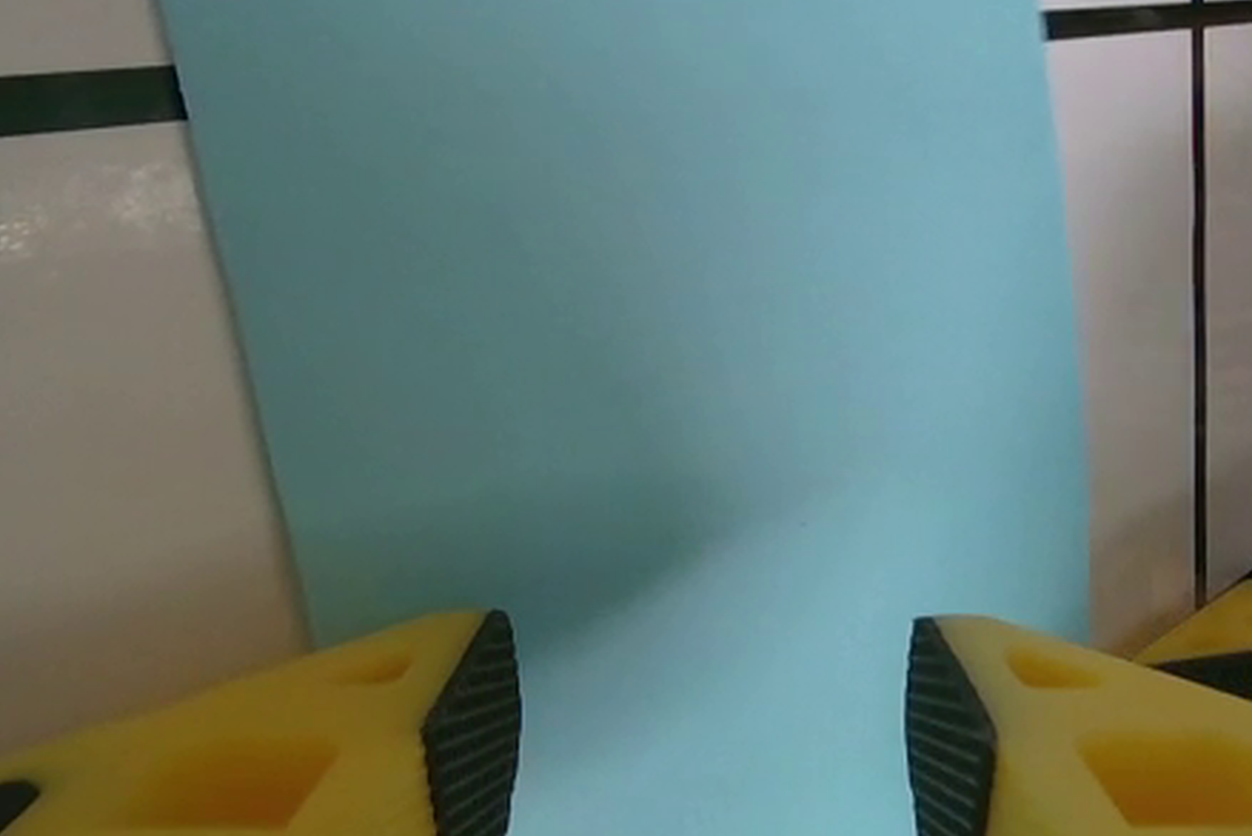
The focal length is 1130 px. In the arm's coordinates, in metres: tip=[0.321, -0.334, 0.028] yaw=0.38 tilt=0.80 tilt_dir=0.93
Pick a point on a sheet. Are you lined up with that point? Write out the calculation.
Sheet: pixel (620, 195)
Going straight down, the gripper lands at: (585, 602)
Gap right in the image ≈ 0.004 m
Gap up in the image ≈ 0.038 m
Image right, in the arm's axes = (cos(yaw), sin(yaw)) = (cos(0.38), sin(0.38)) = (0.929, 0.371)
Image up, in the arm's axes = (-sin(yaw), cos(yaw)) = (-0.371, 0.929)
Move = gap right × image right + gap up × image up = 0.004 × (0.929, 0.371) + 0.038 × (-0.371, 0.929) = (-0.010, 0.037) m
Target = tip + move = (0.321, -0.334) + (-0.010, 0.037) = (0.311, -0.297) m
Length of the move = √((-0.010)² + 0.037²) = 0.038 m
Lined up (within 0.02 m)? 0.038 ≥ 0.02, so no
